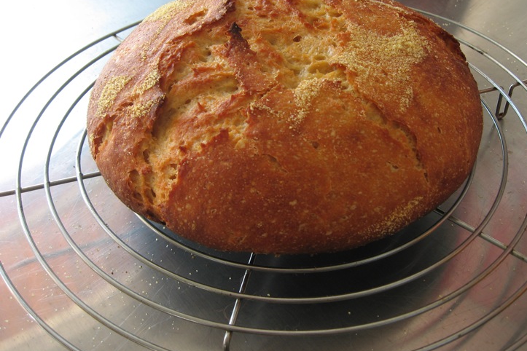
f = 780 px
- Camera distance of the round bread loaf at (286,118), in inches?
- 16.5 in
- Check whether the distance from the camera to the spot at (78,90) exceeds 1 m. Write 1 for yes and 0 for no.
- 0
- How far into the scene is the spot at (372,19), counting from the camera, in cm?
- 47.5 cm
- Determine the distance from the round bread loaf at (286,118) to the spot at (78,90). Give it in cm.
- 22.3 cm
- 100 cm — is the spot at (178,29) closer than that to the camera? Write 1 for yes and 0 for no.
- 1
